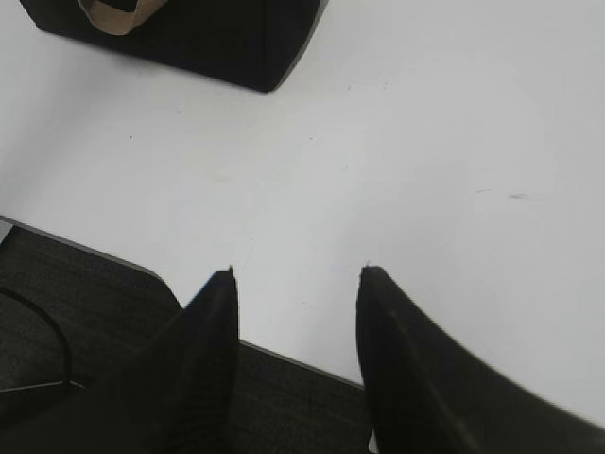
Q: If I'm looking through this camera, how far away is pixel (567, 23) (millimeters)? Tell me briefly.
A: Pixel (567, 23) is at a depth of 436mm.
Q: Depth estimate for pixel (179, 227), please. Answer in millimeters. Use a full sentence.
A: The distance from the camera to pixel (179, 227) comes out to 348mm.
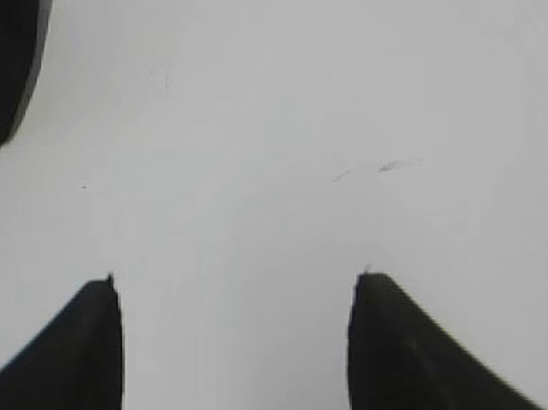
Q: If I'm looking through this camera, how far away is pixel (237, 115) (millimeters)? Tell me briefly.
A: Pixel (237, 115) is at a depth of 404mm.
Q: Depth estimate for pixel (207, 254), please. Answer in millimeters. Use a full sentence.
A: The distance from the camera to pixel (207, 254) comes out to 357mm.
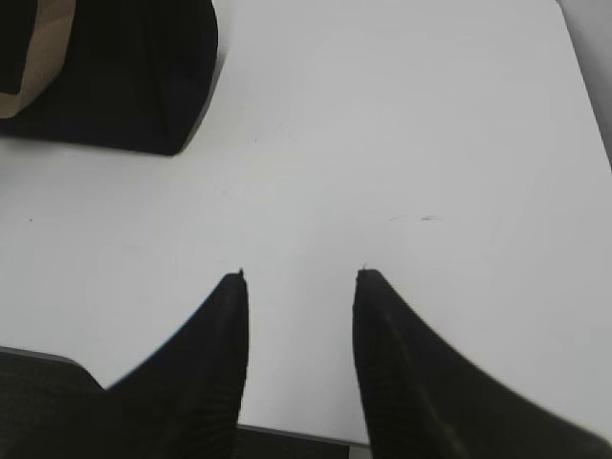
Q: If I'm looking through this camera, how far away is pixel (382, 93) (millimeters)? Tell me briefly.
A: Pixel (382, 93) is at a depth of 455mm.
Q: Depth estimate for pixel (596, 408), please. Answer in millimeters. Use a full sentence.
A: The distance from the camera to pixel (596, 408) comes out to 301mm.
